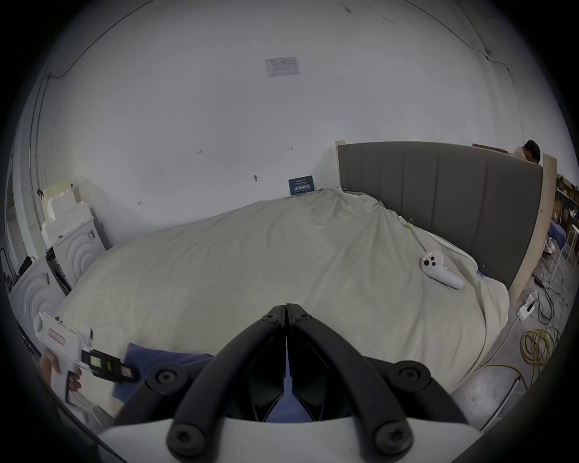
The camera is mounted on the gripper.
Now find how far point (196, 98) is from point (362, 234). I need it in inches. 51.5 inches
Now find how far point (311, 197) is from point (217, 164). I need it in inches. 26.6 inches
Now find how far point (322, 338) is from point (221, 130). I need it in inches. 49.1 inches
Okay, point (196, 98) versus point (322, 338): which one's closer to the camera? point (322, 338)
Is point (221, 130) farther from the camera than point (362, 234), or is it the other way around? point (221, 130)
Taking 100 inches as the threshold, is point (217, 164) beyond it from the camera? no
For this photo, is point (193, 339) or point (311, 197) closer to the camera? point (193, 339)
